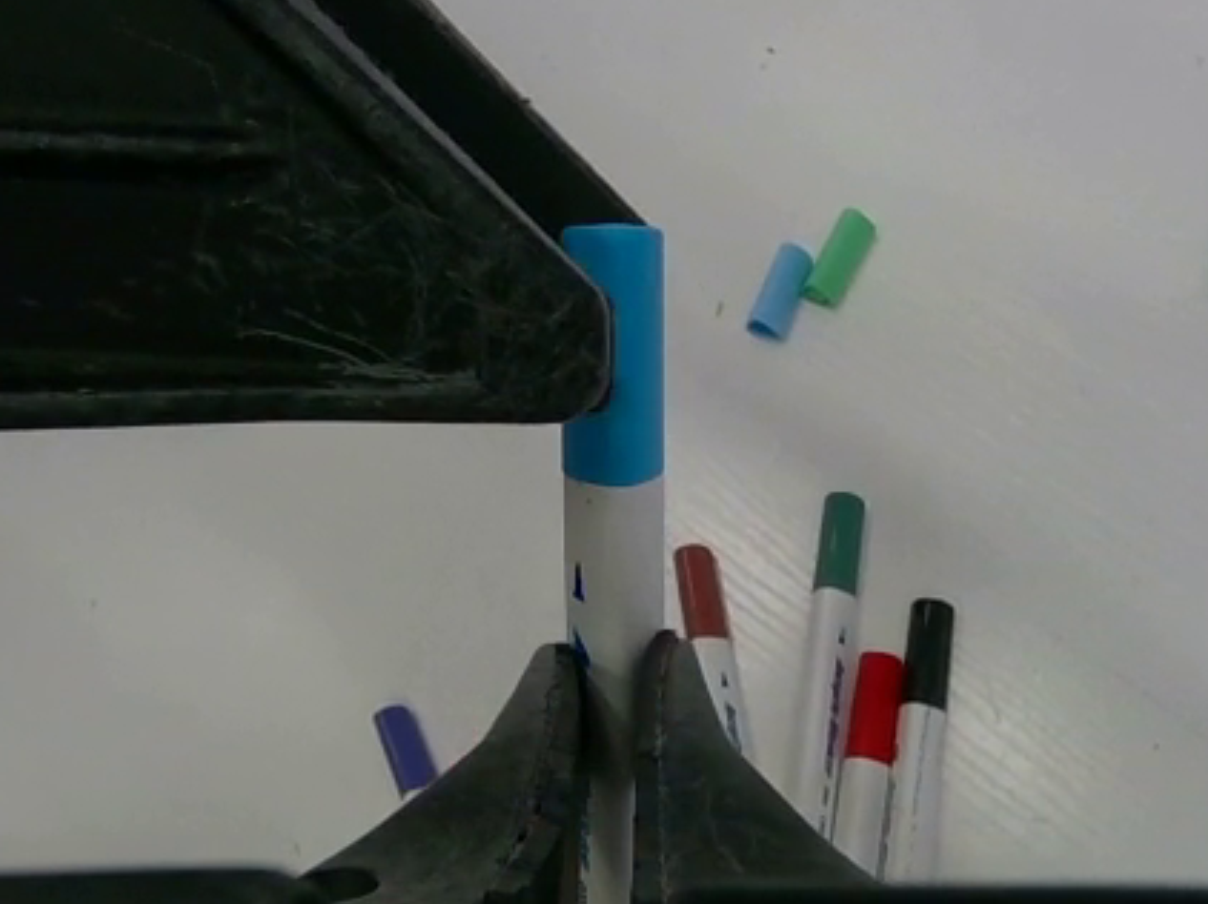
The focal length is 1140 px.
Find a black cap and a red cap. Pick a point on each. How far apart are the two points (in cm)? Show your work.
Black cap: pixel (931, 616), depth ~ 31.4 cm
Red cap: pixel (880, 670), depth ~ 31.3 cm
Offset across the image ~ 2.1 cm
Depth offset = 31.4 - 31.3 = 0.1 cm
Total distance = sqrt(offset across the image**2 + depth offset**2) = sqrt(2.1**2 + 0.1**2) = 2.1 cm
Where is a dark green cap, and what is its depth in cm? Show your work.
Pixel: (843, 513)
Opposite edges: (835, 589), (847, 492)
Apparent size = sqrt((847 - 835)**2 + (589 - 492)**2) = 98 px
Real size ~ 2.9 cm
Distance from the camera = focal length * real size / apparent size = 1140 * 2.9 / 98 = 33.7 cm
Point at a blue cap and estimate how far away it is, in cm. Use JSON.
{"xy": [780, 298], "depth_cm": 36.6}
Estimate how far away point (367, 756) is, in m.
0.36
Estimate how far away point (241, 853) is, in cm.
36.7
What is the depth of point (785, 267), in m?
0.37
